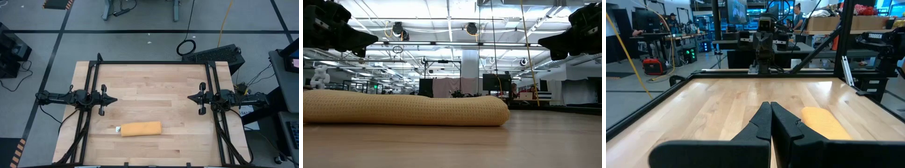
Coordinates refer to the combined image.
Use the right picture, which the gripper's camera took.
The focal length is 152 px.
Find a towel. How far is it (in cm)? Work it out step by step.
Pixel: (823, 124)
Edge pixels: (801, 113), (847, 132)
Size in the image = sqrt((847 - 801)^2 + (132 - 113)^2) = 50 px
Real size: about 12.0 cm
Distance = focal length * real size / size in the image = 152 * 12.0 / 50 = 36.5 cm
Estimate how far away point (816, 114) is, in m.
0.42
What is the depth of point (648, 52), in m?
3.74
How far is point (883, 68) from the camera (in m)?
0.70
